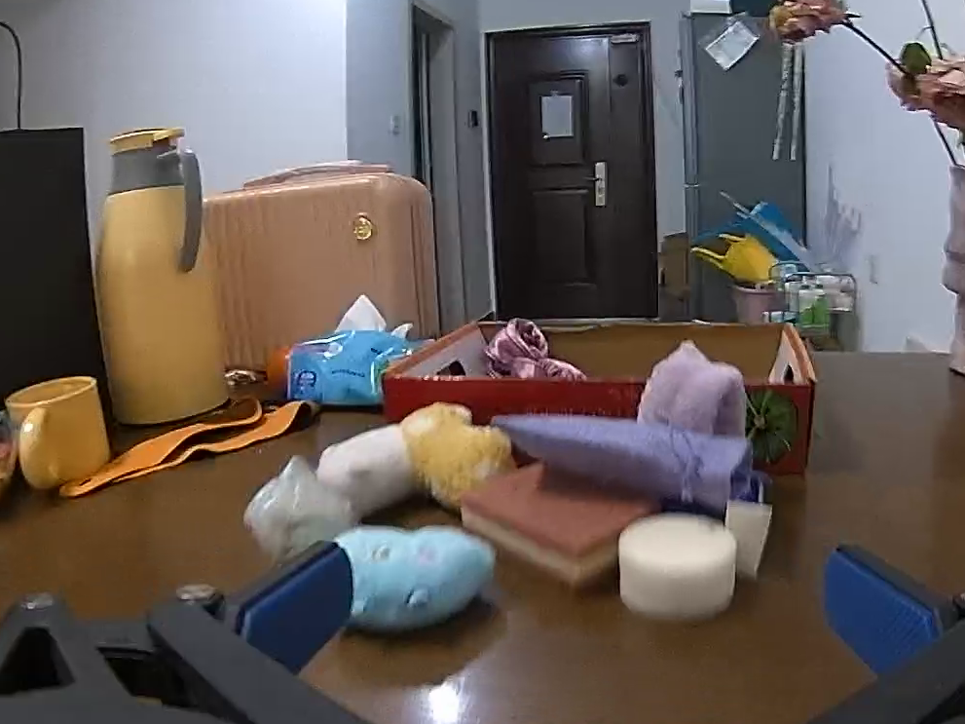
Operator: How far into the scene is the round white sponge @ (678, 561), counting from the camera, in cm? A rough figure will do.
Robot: 34 centimetres
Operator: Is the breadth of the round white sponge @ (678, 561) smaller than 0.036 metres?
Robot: Nope
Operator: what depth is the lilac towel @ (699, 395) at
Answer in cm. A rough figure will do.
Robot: 45 centimetres
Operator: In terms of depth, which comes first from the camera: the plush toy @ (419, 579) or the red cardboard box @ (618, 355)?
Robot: The plush toy
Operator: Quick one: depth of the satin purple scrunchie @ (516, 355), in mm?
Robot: 718 millimetres
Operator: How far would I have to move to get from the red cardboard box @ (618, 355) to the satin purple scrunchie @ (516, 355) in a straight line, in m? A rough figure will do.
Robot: 0.11 metres
